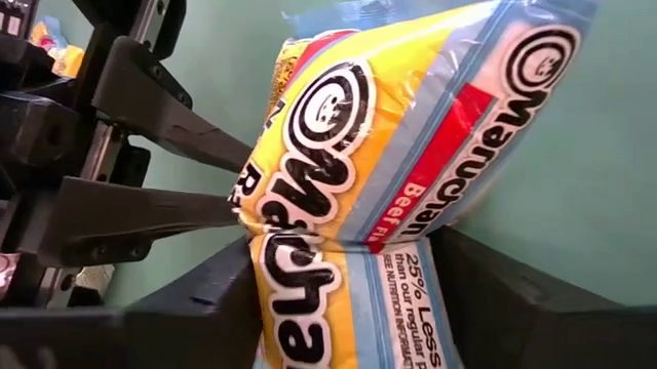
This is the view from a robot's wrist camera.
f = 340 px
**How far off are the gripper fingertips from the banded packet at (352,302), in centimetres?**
Approximately 3.9 centimeters

